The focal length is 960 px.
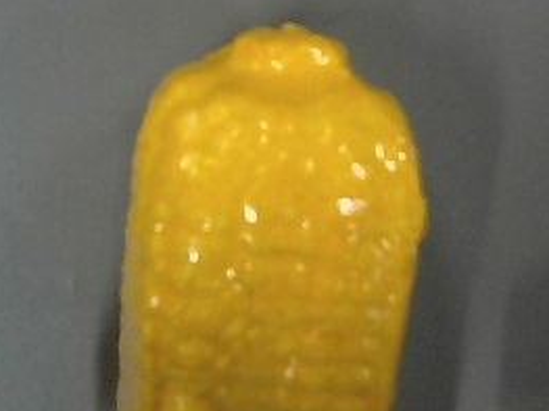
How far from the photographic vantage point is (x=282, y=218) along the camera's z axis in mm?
132

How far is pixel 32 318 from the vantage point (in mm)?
166

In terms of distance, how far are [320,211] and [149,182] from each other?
2.4cm

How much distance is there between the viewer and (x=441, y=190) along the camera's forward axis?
0.169 meters

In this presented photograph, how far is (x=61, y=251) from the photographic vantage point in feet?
0.539

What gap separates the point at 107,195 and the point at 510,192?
2.71 inches

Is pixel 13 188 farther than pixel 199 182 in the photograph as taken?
Yes

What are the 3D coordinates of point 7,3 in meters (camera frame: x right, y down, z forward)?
(-0.044, -0.034, 0.155)

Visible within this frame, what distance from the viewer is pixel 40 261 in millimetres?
164

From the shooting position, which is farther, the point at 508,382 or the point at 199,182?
the point at 508,382

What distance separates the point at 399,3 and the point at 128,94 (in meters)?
0.048

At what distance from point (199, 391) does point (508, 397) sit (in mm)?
67

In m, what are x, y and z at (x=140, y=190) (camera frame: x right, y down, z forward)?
(-0.019, -0.002, 0.136)

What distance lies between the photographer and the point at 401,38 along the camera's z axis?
0.536 feet

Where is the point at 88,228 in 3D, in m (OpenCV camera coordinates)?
(-0.032, 0.004, 0.164)

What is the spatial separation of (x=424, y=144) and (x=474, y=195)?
0.041 ft

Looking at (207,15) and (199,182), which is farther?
(207,15)

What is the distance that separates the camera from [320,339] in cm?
13.6

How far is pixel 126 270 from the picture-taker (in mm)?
141

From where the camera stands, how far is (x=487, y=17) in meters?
0.164
